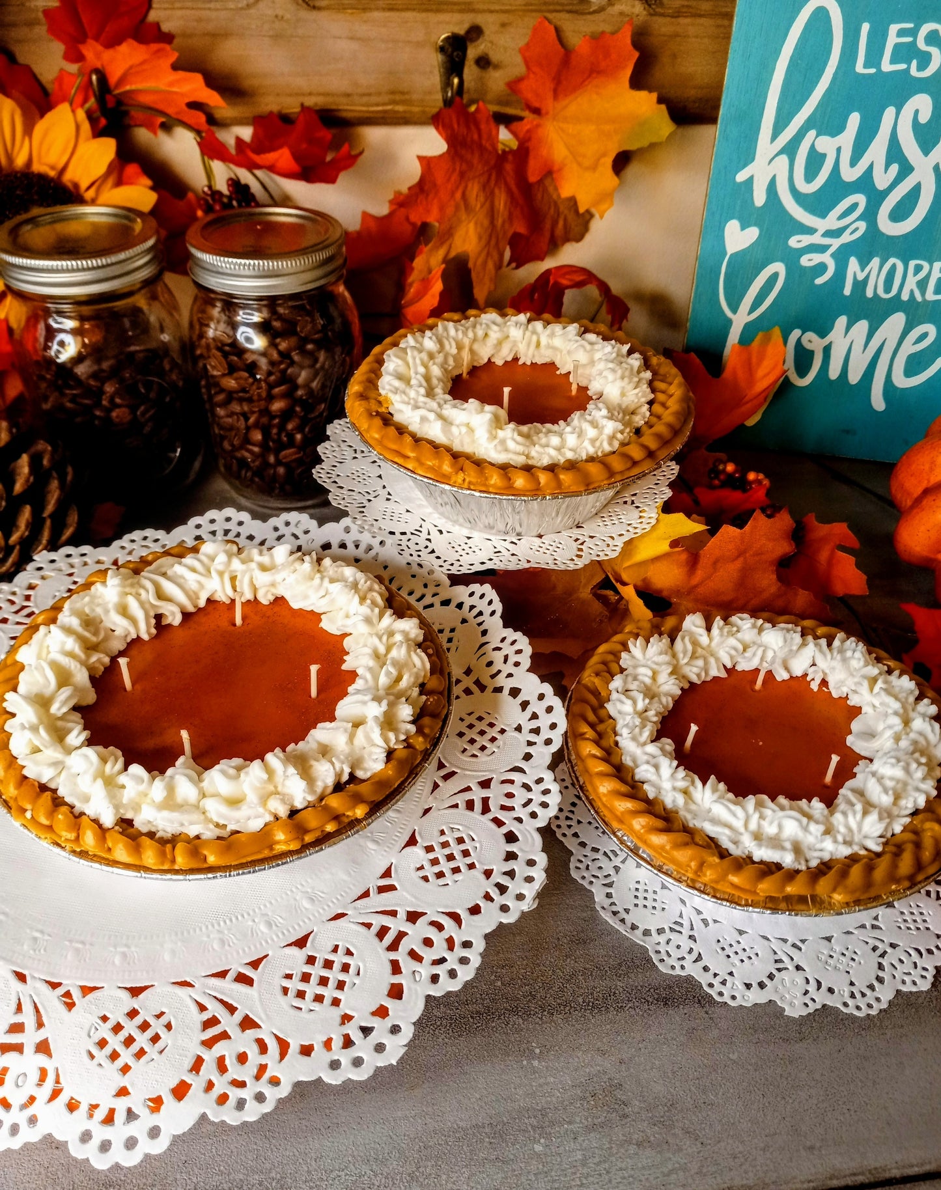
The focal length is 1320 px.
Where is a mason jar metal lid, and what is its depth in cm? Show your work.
Position in the image: (266, 250)
Edge pixels: (189, 254), (343, 248)
Size in pixels = sqrt((343 - 189)**2 + (254 - 248)**2) = 154 px
Actual size ~ 7.0 cm
Distance = focal length * actual size / size in pixels = 1320 * 7.0 / 154 = 60.0 cm
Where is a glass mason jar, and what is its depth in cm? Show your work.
Position in the image: (271, 343)
Edge pixels: (268, 207), (275, 507)
Size in pixels = sqrt((275 - 268)**2 + (507 - 207)**2) = 300 px
Actual size ~ 14.2 cm
Distance = focal length * actual size / size in pixels = 1320 * 14.2 / 300 = 62.5 cm
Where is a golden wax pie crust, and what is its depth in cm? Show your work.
Position in the image: (508, 476)
Edge pixels: (351, 422), (688, 431)
Size in pixels = sqrt((688 - 351)**2 + (431 - 422)**2) = 337 px
Actual size ~ 14.4 cm
Distance = focal length * actual size / size in pixels = 1320 * 14.4 / 337 = 56.4 cm
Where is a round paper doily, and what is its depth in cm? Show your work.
Position in the image: (463, 544)
Edge pixels: (317, 480), (646, 530)
Size in pixels = sqrt((646 - 317)**2 + (530 - 480)**2) = 333 px
Actual size ~ 15.1 cm
Distance = focal length * actual size / size in pixels = 1320 * 15.1 / 333 = 59.9 cm
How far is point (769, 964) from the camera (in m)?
0.49
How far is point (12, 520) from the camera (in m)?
0.59
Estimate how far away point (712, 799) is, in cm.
48.2
